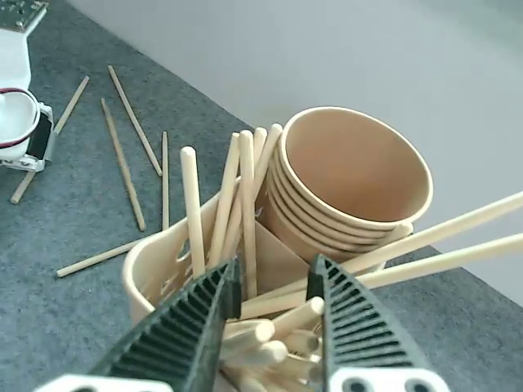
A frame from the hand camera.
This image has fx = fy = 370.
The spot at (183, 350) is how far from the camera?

8.7 cm

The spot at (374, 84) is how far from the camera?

47.3 cm

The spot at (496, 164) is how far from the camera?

45.7 cm

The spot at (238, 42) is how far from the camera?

53.3 cm

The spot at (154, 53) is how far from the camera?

62.4 cm

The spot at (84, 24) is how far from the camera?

59.7 cm

